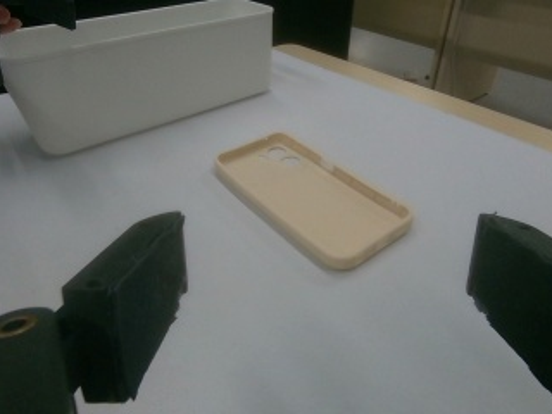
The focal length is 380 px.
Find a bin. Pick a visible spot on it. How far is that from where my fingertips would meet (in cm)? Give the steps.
Where the fingertips would meet: at (321, 229), depth ≈ 11.2 cm
Bin: at (152, 78), depth ≈ 36.4 cm
Ahead = object depth - fingertip depth = 36.4 - 11.2 = 25.2 cm
Right of the fingertips ≈ -14.5 cm
Down from the fingertips ≈ -13.2 cm
Straight-line distance = √(ahead² + right² + down²) = √(25.2² + (-14.5)² + (-13.2)²) = 31.9 cm
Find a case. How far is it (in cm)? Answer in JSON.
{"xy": [316, 202], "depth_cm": 29.9}
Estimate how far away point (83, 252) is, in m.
0.257
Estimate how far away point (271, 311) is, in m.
0.220
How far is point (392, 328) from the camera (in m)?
0.210
